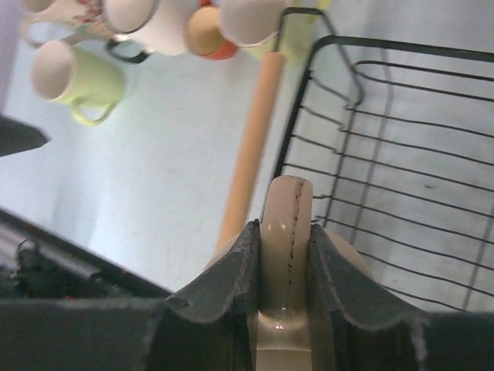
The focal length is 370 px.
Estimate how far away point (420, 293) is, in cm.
42.5
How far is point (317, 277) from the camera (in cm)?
9.1
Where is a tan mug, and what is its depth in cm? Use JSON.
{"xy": [59, 0], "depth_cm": 44.4}
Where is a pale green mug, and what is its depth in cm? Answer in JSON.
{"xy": [77, 79], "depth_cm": 48.8}
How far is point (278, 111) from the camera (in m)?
0.489
